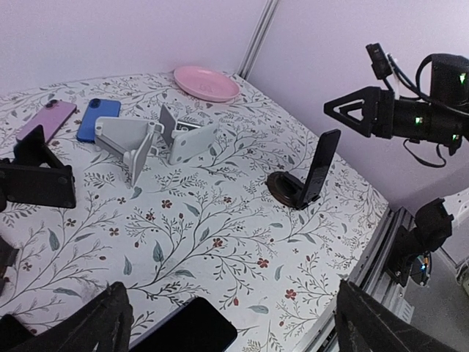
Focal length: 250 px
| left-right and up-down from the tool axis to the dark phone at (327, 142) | right by 15.4 cm and down by 3.5 cm |
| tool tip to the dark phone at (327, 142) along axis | 30.6 cm |
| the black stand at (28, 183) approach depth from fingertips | 15.3 cm |
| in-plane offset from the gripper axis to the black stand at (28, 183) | left by 26.2 cm and down by 3.2 cm |
